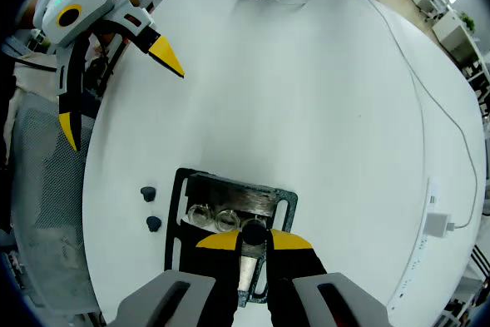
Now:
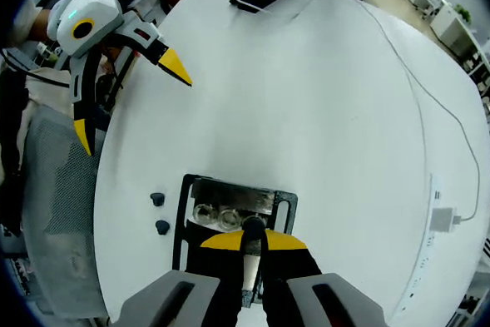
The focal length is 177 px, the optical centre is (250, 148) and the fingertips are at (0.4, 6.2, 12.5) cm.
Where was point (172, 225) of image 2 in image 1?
[163, 221]
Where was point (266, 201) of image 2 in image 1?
[267, 202]
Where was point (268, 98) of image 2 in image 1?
[267, 91]
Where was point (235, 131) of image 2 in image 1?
[231, 124]
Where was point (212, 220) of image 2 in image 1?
[209, 221]
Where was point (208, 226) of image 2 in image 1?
[204, 228]
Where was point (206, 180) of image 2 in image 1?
[202, 177]
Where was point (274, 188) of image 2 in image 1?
[273, 186]
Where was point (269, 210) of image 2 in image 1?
[269, 212]
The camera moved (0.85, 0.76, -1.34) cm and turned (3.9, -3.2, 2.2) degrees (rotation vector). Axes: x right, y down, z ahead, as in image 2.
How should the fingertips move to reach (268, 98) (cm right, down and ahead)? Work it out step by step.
Match in image 1: (267, 91)
Lens distortion: small
With the camera's turn undone = (267, 91) rotated by (-3.9, 3.2, -2.2) degrees = (275, 103)
Disparity in x = 275 - 268 = 7 px, too small to triangulate
Estimated depth ~ 22.3 cm
Right of the camera ~ 2.3 cm
Down from the camera ~ -6.5 cm
From the fingertips = (right, down, depth) - fingertips = (2.3, -6.5, 22.3) - (0.4, 6.2, 12.5) = (1.9, -12.7, 9.8) cm
Between the fingers? no
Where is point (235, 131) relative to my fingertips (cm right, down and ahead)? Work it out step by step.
Match in image 1: (231, 124)
Lens distortion: small
With the camera's turn undone = (231, 124) rotated by (-3.9, 3.2, -2.2) degrees = (240, 137)
Disparity in y = 137 - 131 = 6 px, too small to triangulate
Estimated depth ~ 21.5 cm
Right of the camera = (x - centre x) * depth / focal length = (235 - 250) * 21.5 / 177 = -1.8 cm
Down from the camera = (y - centre y) * depth / focal length = (131 - 148) * 21.5 / 177 = -2.1 cm
From the fingertips = (right, down, depth) - fingertips = (-1.8, -2.1, 21.5) - (0.4, 6.2, 12.5) = (-2.2, -8.3, 9.0) cm
Between the fingers? no
